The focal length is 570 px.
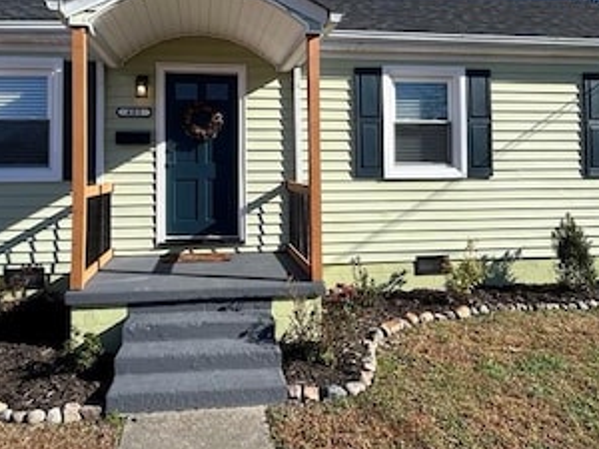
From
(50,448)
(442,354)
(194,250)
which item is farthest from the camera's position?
(194,250)

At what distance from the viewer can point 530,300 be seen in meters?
6.68

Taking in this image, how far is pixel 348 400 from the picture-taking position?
165 inches

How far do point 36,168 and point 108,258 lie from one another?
1272mm

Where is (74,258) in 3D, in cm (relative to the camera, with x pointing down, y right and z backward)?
(25, -183, -460)

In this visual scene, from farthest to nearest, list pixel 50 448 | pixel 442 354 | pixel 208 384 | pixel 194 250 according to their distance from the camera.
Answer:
pixel 194 250 > pixel 442 354 > pixel 208 384 > pixel 50 448

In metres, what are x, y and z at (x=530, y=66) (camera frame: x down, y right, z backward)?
(-2.00, 2.86, -7.01)

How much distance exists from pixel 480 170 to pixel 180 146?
3.62 metres

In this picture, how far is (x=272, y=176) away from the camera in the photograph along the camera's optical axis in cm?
664

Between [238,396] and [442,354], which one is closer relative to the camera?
[238,396]

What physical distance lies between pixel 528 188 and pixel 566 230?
0.66 metres

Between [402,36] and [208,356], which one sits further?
[402,36]

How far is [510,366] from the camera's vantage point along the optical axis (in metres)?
4.82

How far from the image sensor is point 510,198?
23.4ft

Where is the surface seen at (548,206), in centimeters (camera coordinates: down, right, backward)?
(-27, 308, -725)

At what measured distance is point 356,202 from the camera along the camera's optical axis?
6.77 metres

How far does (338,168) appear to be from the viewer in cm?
669

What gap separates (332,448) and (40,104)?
4.69 meters

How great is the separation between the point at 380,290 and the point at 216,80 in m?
3.04

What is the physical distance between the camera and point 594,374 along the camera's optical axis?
4708 mm

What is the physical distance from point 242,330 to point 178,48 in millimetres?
3372

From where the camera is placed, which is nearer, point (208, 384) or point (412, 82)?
point (208, 384)

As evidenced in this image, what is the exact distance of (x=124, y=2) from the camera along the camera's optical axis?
4745mm
